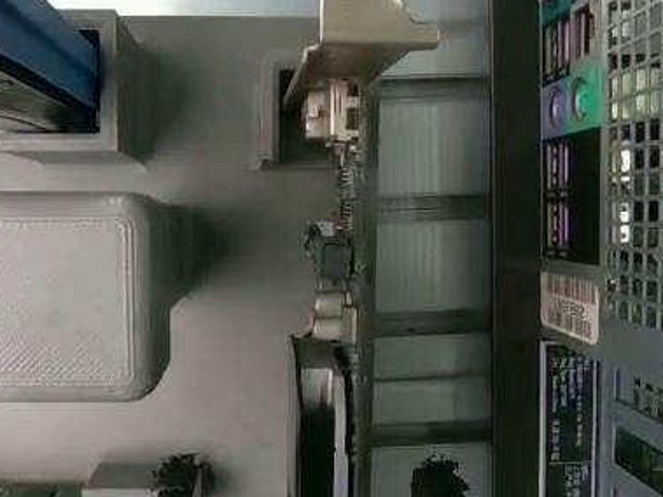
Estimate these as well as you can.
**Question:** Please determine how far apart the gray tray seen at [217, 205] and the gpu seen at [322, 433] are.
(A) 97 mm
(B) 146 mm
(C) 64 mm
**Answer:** (A) 97 mm

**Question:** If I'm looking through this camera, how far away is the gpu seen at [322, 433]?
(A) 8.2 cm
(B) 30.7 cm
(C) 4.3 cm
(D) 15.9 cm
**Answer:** (D) 15.9 cm

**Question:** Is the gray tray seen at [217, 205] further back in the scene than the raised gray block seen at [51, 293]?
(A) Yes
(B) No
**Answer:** (A) Yes

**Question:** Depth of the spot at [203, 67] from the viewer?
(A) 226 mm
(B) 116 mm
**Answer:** (A) 226 mm

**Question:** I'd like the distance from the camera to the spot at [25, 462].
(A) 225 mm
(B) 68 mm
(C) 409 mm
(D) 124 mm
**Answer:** (A) 225 mm

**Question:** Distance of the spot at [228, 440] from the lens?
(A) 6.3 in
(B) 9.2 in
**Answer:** (B) 9.2 in

